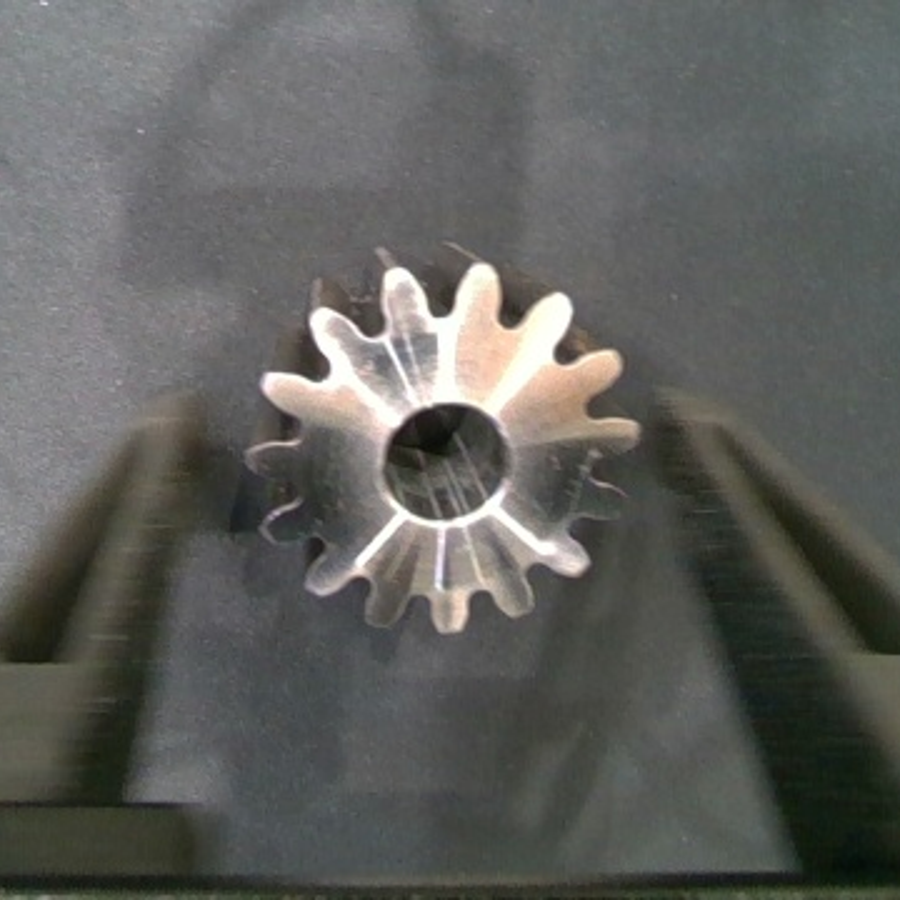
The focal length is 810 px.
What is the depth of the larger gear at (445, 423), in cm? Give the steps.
Real span ≈ 4.7 cm
Edge pixels: (393, 621), (488, 266)
Span in the image = √((488 - 393)² + (621 - 266)²) = 367 px
Distance from the camera = focal length · real span / span in the image = 810 · 4.7 / 367 = 10.4 cm
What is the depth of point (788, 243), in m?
0.125
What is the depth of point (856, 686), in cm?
7.3
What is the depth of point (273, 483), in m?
0.105
